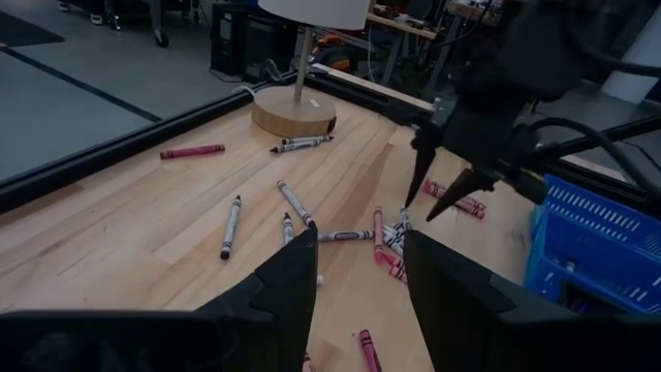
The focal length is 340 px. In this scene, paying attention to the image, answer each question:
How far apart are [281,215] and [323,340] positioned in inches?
6.01

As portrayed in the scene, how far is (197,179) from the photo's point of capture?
394 millimetres

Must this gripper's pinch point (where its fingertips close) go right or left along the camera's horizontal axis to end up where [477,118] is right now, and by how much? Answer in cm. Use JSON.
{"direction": "right", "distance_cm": 11.7}

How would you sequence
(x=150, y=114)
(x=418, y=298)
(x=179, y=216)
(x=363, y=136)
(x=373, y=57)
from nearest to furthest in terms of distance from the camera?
(x=418, y=298)
(x=179, y=216)
(x=363, y=136)
(x=150, y=114)
(x=373, y=57)

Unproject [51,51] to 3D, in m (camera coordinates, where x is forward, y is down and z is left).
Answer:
(2.517, -1.048, 2.140)

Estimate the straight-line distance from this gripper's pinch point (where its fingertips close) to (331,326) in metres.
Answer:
0.193

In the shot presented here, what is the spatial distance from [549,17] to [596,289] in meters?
0.242

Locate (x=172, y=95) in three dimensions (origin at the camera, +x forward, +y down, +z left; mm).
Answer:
(2380, -668, 1142)

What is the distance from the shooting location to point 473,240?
42.0cm

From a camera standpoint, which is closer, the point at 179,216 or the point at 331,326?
the point at 331,326

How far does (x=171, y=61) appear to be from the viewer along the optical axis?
9.471 ft

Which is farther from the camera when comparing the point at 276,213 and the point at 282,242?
the point at 276,213

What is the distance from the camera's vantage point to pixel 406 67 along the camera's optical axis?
3275mm

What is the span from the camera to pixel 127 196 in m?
0.343

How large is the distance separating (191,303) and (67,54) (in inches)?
125.65

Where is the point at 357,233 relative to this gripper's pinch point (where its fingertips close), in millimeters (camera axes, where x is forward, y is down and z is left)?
(263, 30, -18)

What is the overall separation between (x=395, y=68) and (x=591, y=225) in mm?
2968

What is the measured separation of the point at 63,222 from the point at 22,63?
9.388 ft

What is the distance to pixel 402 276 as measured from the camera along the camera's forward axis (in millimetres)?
338

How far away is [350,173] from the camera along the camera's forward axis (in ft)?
1.588

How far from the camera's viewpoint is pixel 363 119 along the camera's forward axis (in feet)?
2.141

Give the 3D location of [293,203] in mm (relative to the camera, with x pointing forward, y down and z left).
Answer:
(391, 16, 45)

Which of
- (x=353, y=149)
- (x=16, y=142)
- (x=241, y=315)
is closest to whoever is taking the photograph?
(x=241, y=315)

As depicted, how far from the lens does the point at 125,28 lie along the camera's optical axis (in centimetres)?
333.6

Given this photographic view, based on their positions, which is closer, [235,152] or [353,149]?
[235,152]

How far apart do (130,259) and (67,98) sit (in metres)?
2.363

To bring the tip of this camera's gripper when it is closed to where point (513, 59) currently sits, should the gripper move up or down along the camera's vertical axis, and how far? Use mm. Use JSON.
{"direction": "up", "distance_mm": 115}
